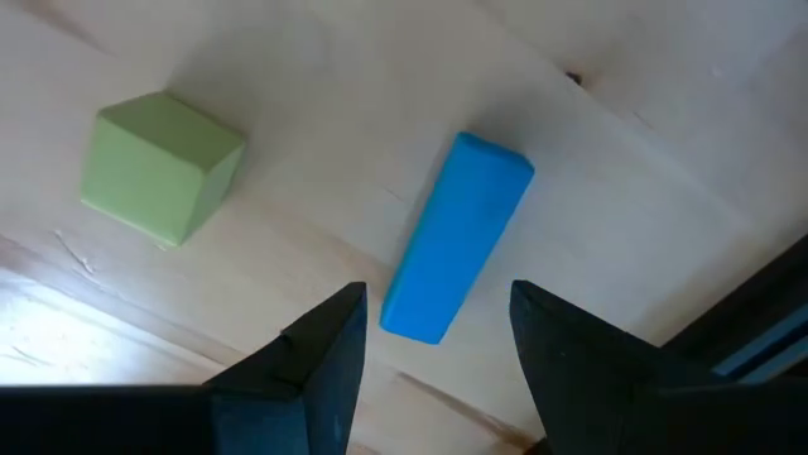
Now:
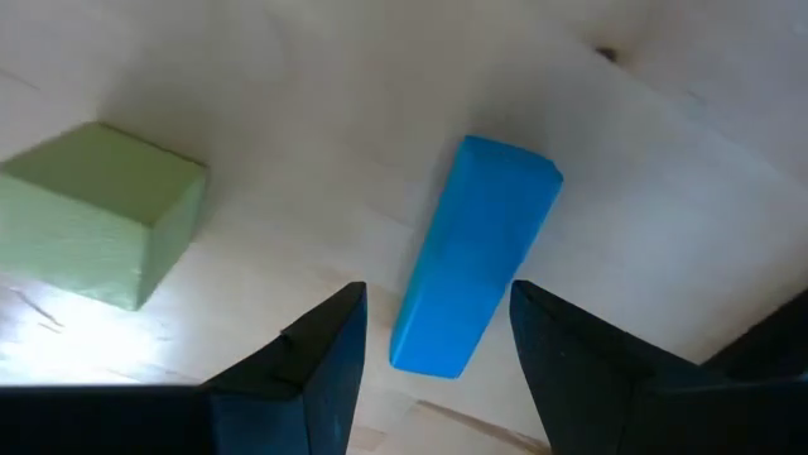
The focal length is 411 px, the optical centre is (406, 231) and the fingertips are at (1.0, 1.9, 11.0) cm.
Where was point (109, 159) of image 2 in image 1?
[175, 120]
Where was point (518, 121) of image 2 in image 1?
[503, 124]
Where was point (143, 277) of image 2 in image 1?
[191, 217]
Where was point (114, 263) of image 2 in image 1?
[171, 201]
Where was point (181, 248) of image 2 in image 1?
[215, 205]
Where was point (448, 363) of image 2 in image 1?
[430, 327]
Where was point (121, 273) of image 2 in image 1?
[175, 211]
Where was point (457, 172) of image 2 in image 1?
[452, 162]
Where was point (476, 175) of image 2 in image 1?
[467, 165]
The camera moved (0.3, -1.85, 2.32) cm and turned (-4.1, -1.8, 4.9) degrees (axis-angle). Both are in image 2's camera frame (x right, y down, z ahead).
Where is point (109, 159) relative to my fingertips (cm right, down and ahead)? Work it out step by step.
Match in image 1: (175, 120)
Lens distortion: small
With the camera's turn undone = (175, 120) rotated by (4.1, 1.8, -4.9) degrees = (177, 110)
Parallax in x = 177 - 109 = 68 px
Pixels from centre = 177 - 406 = -229 px
Depth = (focal length * move right - pixels from centre * move ahead) / parallax = (411 * 0.3 - (-229) * 2.32) / 68 = (123.3 - (-531.28)) / 68 = 654.58 / 68 = 9.6 cm
Right of the camera = (x - centre x) * depth / focal length = (109 - 406) * 9.6 / 411 = -6.9 cm
Down from the camera = (y - centre y) * depth / focal length = (159 - 231) * 9.6 / 411 = -1.7 cm
From the fingertips = (right, down, depth) - fingertips = (-6.9, -1.7, 9.6) - (1.0, 1.9, 11.0) = (-7.9, -3.6, -1.4) cm
Between the fingers? no
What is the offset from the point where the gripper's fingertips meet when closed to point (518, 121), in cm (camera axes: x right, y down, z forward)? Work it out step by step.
Match in image 1: (503, 124)
Lens distortion: small
With the camera's turn undone = (503, 124) rotated by (4.1, 1.8, -4.9) degrees = (508, 82)
Parallax in y = 82 - 121 = -39 px
Pixels from centre = 82 - 231 = -149 px
Depth = (focal length * move down - pixels from centre * move ahead) / parallax = (411 * (-1.85) - (-149) * 2.32) / (-39) = (-760.35 - (-345.68)) / (-39) = -414.67 / (-39) = 10.6 cm
Right of the camera = (x - centre x) * depth / focal length = (518 - 406) * 10.6 / 411 = 2.9 cm
Down from the camera = (y - centre y) * depth / focal length = (121 - 231) * 10.6 / 411 = -2.8 cm
From the fingertips = (right, down, depth) - fingertips = (2.9, -2.8, 10.6) - (1.0, 1.9, 11.0) = (1.9, -4.7, -0.4) cm
Between the fingers? no
